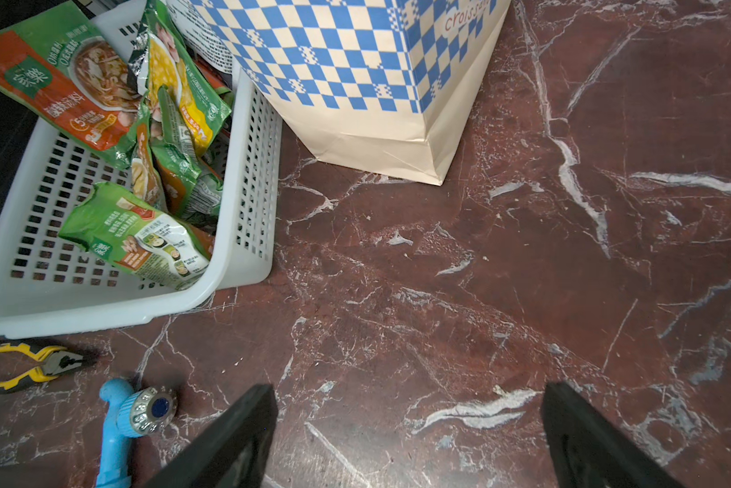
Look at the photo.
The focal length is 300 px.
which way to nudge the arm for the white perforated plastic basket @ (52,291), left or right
Pretty sure it's left.
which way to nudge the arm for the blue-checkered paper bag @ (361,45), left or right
Pretty sure it's left.
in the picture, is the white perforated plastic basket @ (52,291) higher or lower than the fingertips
In the picture, the white perforated plastic basket @ (52,291) appears higher than the fingertips.
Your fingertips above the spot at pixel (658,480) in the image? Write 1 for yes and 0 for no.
1.
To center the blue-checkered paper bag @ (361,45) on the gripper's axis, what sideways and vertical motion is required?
To line the gripper up with the blue-checkered paper bag @ (361,45) in its own frame, it should move 1.1 in to the left and 3.8 in up.
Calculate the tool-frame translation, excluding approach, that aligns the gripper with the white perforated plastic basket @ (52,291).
Shift 14.1 in to the left and 4.0 in down.
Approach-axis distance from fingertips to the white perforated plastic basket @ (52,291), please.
7.0 in or so.
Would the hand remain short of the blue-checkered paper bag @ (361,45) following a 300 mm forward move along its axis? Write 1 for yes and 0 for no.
0
